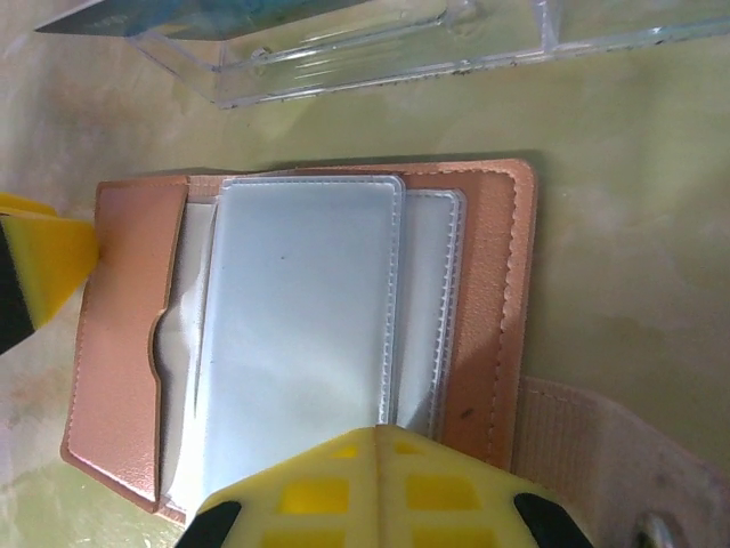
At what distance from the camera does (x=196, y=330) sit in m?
0.13

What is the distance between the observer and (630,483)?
3.00 inches

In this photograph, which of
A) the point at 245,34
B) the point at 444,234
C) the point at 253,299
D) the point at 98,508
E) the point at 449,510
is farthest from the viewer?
the point at 98,508

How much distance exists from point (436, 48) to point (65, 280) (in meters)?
0.13

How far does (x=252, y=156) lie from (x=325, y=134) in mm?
27

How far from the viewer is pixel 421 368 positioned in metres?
0.09

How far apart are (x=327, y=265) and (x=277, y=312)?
0.02 m

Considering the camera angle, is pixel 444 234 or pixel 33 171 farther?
pixel 33 171

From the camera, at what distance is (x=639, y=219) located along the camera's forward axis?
7.8 centimetres

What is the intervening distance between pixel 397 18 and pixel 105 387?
0.15 metres

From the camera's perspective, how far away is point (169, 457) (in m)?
0.14

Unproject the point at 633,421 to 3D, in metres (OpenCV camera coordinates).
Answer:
(0.046, 0.026, 0.077)

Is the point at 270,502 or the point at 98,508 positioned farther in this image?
the point at 98,508

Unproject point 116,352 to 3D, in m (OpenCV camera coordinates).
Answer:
(-0.086, 0.027, 0.151)

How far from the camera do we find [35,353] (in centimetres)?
20.0

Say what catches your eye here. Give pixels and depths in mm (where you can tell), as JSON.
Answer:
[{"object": "card holder", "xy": [297, 343], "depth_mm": 106}, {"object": "clear tray", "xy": [342, 53]}, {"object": "desk", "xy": [639, 263], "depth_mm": 77}]

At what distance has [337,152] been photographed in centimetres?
11.4

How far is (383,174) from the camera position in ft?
0.33
